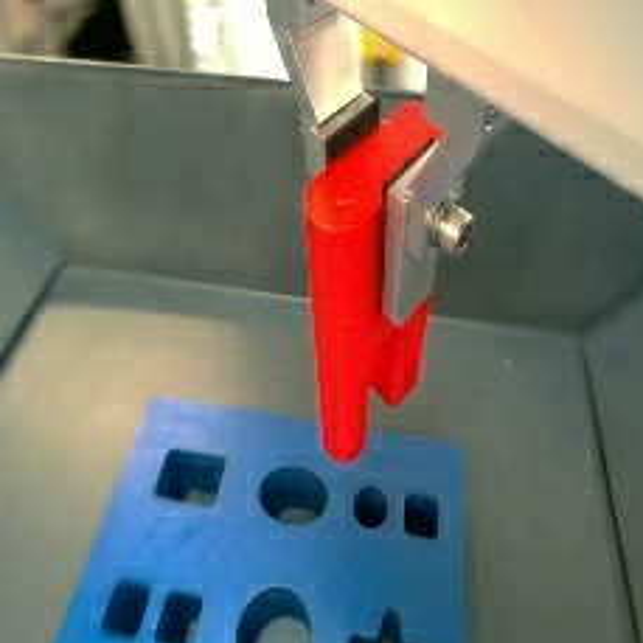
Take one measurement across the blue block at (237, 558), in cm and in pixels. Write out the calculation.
Actual size ≈ 22.9 cm
Edge pixels: (91, 558), (461, 558)
Size in the image = 461 − 91 = 370 px
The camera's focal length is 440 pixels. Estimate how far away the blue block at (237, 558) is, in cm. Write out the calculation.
Distance = focal length × actual size ÷ size in the image = 440 × 22.9 ÷ 370 = 27.2 cm
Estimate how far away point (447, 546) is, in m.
0.276
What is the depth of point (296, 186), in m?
0.390
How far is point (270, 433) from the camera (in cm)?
31.3
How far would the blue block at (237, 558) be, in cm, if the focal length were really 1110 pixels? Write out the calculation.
Distance = focal length × actual size ÷ size in the image = 1110 × 22.9 ÷ 370 = 68.7 cm
